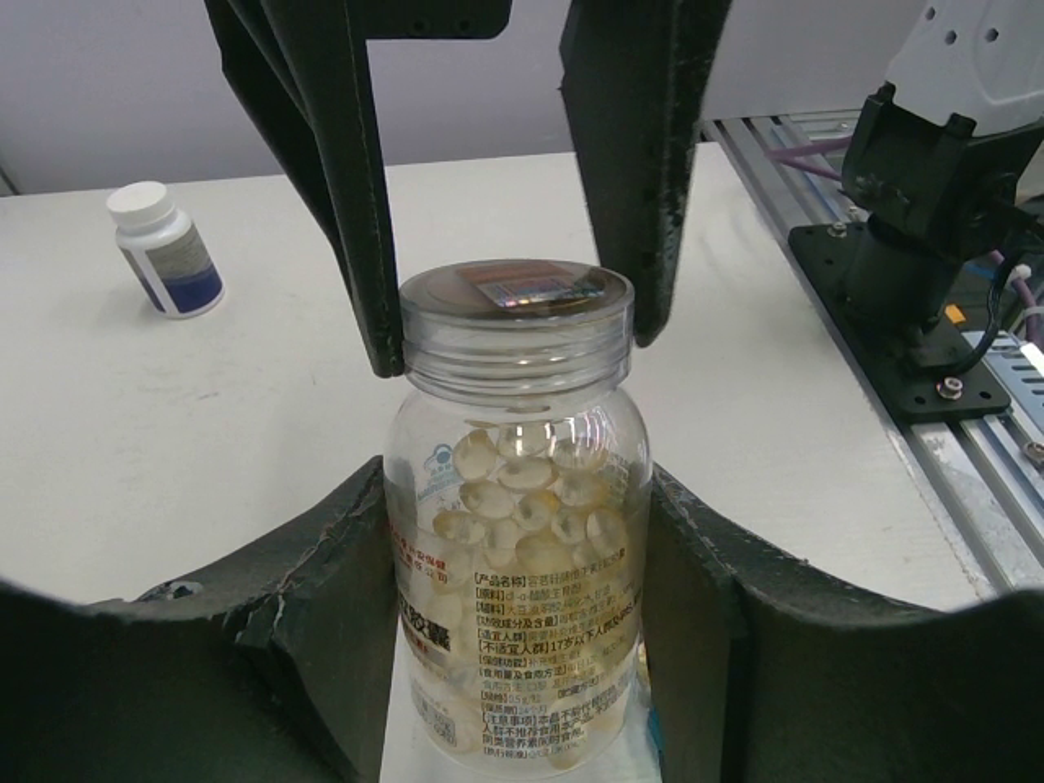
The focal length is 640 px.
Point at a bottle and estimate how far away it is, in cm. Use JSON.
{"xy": [519, 465], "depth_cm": 10.0}
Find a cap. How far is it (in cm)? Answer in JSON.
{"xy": [136, 204], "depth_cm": 41.3}
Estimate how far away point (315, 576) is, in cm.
8.3
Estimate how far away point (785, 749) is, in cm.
6.2
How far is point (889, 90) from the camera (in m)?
0.34
